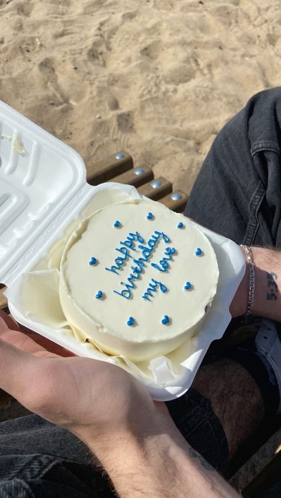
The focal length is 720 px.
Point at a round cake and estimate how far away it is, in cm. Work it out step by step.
Location: (137, 279)
Endpoints: (72, 326), (201, 232)
Size in the image = sqrt((201 - 72)^2 + (326 - 232)^2) = 160 px
Actual size ≈ 11.5 cm
Distance = focal length * actual size / size in the image = 720 * 11.5 / 160 = 51.8 cm
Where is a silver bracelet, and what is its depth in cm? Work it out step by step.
Location: (250, 280)
Endpoints: (248, 245), (250, 314)
Size in the image = sqrt((250 - 248)^2 + (314 - 245)^2) = 69 px
Actual size ≈ 5.8 cm
Distance = focal length * actual size / size in the image = 720 * 5.8 / 69 = 60.5 cm
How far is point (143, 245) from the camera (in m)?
0.529
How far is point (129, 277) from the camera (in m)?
0.513
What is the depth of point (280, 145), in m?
0.607
